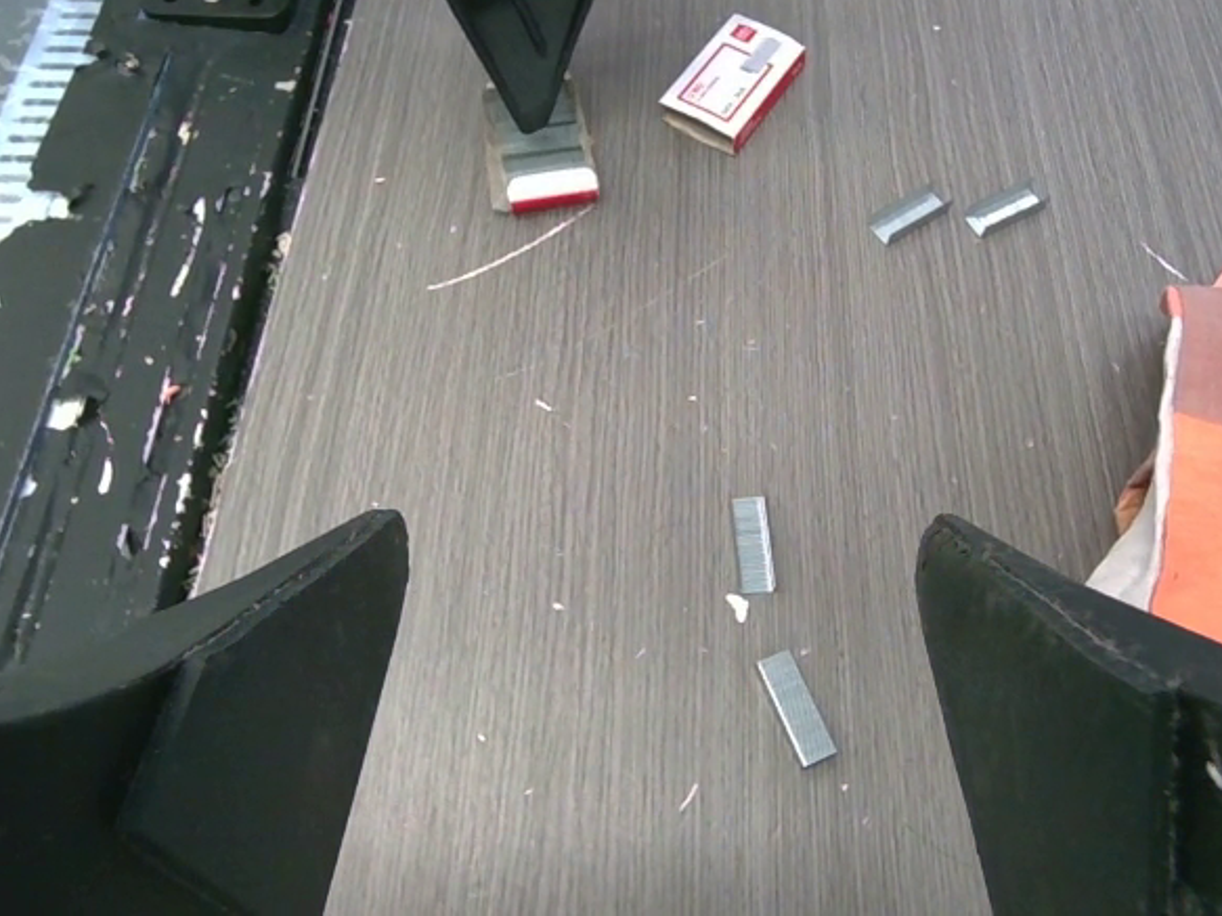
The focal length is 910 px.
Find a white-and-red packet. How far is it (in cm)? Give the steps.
Location: (724, 97)
Edge pixels: (699, 56), (769, 110)
Span in pixels = sqrt((769 - 699)^2 + (110 - 56)^2) = 88 px
Physical span ≈ 4.2 cm
Distance from the camera = focal length * physical span / span in pixels = 910 * 4.2 / 88 = 43.4 cm
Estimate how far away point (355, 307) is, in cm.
36.8
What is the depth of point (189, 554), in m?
0.328
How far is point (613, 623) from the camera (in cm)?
31.5
